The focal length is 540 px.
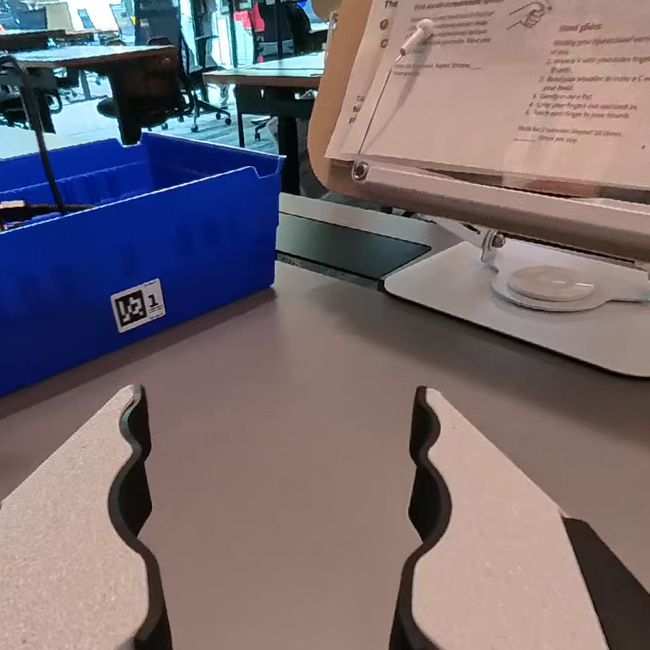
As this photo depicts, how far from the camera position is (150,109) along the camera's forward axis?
3.700 metres

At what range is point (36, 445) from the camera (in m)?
0.298

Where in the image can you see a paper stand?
[615, 68]

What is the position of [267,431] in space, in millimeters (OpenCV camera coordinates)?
(-36, 67, 310)

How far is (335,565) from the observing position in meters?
0.223

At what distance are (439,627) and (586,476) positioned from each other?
244 millimetres

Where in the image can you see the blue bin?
[82, 271]

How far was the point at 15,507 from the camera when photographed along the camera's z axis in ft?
0.266

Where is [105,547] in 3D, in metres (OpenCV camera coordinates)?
(-0.034, 0.034, 0.074)

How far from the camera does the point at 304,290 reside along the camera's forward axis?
0.487 meters

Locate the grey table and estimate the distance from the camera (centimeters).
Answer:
(278, 524), 24.5 centimeters

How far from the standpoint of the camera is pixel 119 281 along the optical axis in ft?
1.236

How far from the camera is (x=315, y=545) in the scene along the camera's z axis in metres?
0.234

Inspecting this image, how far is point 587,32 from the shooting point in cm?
33.7
